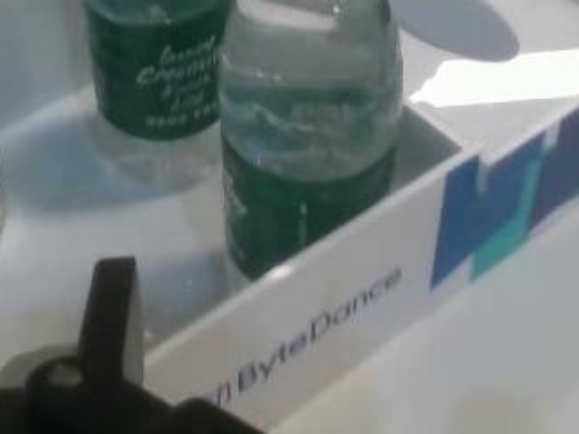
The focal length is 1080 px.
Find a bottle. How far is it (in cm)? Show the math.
Pixel: (311, 52)
Edge pixels: (223, 66), (400, 66)
Size in the image = 400 − 223 = 177 px
True size ≈ 5.5 cm
Depth = focal length × true size / size in the image = 1080 × 5.5 / 177 = 33.6 cm
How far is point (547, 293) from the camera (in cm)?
42.5
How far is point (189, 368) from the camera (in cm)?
32.8
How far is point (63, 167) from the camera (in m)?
0.482
